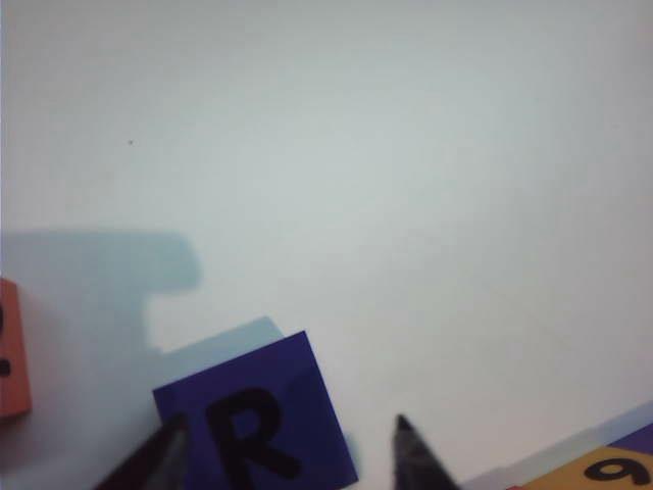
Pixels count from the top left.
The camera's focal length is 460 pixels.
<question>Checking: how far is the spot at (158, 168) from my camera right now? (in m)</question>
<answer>Measured from the camera, the spot at (158, 168) is 0.206 m away.</answer>
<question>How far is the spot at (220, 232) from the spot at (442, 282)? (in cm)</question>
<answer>The Euclidean distance from the spot at (220, 232) to the spot at (442, 282) measures 10.6 cm.</answer>
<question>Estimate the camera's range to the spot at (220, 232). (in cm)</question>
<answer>The camera is separated from the spot at (220, 232) by 20.5 cm.</answer>
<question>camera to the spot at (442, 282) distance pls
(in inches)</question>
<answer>Measured from the camera, the spot at (442, 282) is 8.8 in away.</answer>
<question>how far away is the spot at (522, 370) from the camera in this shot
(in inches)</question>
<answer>The estimated depth of the spot at (522, 370) from the camera is 8.7 in.</answer>
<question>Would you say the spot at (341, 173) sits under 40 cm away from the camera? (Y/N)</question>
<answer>Y</answer>
